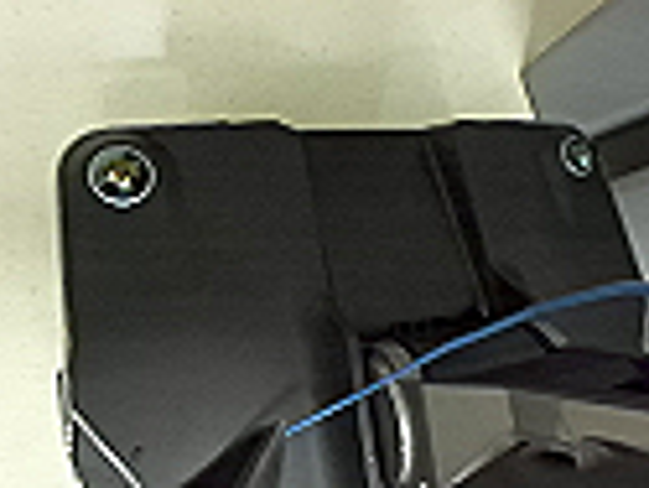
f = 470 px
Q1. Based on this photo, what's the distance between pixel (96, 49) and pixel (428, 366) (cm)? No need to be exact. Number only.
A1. 67

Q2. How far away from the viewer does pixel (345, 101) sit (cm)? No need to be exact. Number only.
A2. 84

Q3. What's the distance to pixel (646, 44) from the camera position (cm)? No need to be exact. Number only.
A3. 72

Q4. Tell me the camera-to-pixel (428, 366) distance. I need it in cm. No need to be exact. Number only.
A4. 36

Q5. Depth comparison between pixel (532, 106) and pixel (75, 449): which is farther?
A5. pixel (532, 106)

